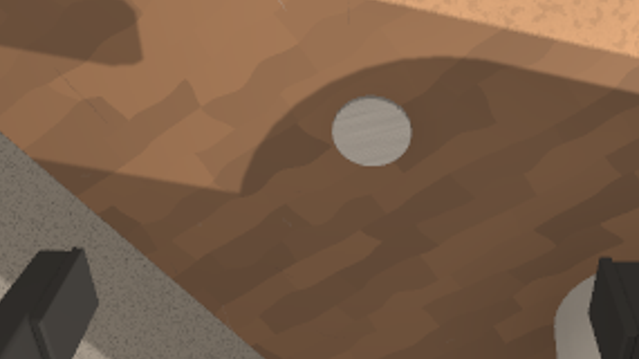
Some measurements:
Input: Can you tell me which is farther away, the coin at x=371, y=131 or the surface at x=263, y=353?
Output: surface at x=263, y=353
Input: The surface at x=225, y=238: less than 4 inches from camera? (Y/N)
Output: N.
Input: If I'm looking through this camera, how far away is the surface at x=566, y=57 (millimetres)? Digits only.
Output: 170
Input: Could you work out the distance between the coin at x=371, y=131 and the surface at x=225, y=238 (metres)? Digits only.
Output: 0.057
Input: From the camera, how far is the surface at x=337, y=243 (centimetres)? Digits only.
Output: 21.0
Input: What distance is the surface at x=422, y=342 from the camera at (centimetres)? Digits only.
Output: 23.0
